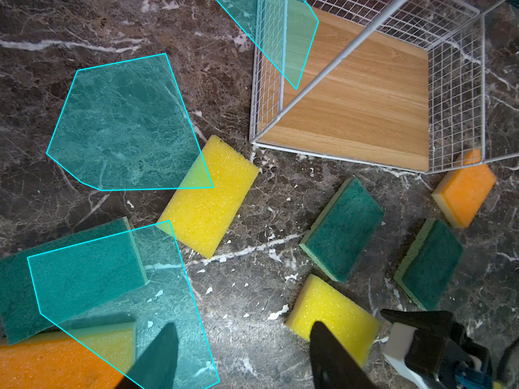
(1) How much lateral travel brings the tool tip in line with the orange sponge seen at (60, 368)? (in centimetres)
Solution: Left by 16.2 centimeters.
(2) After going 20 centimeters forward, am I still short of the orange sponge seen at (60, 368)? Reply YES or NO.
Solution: NO.
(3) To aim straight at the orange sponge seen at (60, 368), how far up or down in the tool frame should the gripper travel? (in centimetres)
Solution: Down by 13.3 centimeters.
